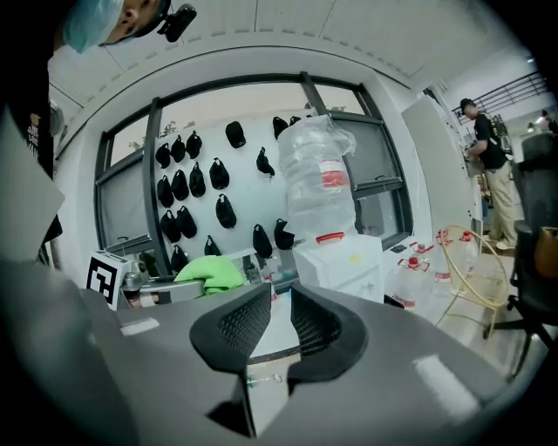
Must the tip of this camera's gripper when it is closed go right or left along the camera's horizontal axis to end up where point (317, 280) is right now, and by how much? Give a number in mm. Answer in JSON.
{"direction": "right", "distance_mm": 124}

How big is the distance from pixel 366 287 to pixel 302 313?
0.536 meters

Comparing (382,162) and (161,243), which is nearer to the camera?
(161,243)

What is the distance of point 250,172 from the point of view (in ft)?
3.357

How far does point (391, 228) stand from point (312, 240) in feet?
5.007

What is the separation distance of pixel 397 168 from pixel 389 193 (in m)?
0.326

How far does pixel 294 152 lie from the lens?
1.507ft

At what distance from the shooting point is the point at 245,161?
1.015 meters

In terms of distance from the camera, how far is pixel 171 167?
898 mm

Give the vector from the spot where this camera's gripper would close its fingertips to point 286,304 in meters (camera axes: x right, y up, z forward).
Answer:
(0.045, -0.557, 0.745)

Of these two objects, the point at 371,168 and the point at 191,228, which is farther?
the point at 371,168

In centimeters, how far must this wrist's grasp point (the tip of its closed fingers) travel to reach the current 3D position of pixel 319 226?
38.2

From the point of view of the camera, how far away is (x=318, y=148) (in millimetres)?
425

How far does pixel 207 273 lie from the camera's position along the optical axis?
18.5 centimetres

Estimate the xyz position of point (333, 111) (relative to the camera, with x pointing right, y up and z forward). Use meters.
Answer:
(0.540, 1.115, 1.078)

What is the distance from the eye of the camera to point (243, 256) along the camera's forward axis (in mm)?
1032

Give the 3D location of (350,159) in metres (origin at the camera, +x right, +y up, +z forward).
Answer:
(0.669, 0.577, 1.112)

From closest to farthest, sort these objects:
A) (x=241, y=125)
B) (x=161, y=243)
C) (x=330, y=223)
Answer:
(x=330, y=223), (x=161, y=243), (x=241, y=125)

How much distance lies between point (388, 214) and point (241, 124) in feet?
6.175

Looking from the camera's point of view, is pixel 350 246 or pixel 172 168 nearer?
pixel 350 246

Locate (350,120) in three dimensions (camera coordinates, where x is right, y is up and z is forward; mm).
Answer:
(749, 1080, 1132)

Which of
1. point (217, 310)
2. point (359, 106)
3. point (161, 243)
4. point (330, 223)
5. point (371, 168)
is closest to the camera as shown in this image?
point (217, 310)

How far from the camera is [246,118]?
3.337 ft

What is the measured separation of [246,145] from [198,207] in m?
0.658

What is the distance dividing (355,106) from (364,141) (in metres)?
0.684

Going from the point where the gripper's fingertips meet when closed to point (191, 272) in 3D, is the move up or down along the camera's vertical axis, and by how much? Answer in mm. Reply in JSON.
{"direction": "down", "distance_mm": 31}

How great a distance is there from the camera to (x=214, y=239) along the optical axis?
0.977 metres
